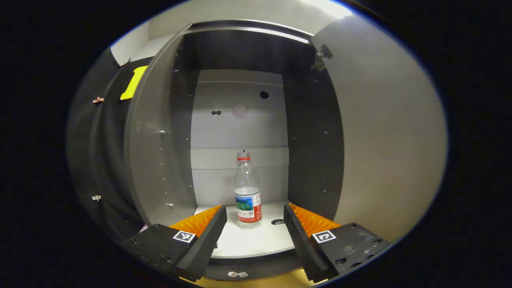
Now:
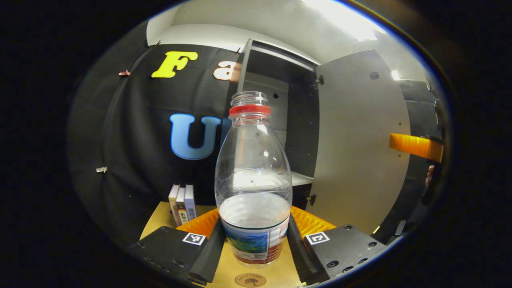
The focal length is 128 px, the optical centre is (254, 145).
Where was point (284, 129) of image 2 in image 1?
[285, 144]
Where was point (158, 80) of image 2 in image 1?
[126, 101]
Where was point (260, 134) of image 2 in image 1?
moved
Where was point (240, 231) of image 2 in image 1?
moved
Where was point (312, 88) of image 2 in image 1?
[316, 70]
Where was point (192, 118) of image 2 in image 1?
hidden
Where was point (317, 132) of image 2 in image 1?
[339, 152]
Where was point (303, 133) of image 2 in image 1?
[313, 153]
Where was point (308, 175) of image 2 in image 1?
hidden
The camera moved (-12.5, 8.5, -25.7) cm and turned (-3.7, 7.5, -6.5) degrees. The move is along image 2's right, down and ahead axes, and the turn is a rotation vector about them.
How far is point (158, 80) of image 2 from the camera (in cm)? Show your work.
Match in image 1: (126, 101)
Lens distortion: too large to triangulate
Estimated depth ≈ 55.0 cm
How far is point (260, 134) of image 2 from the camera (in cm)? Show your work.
Match in image 1: it moved, so can't triangulate
Estimated depth ≈ 9.2 cm
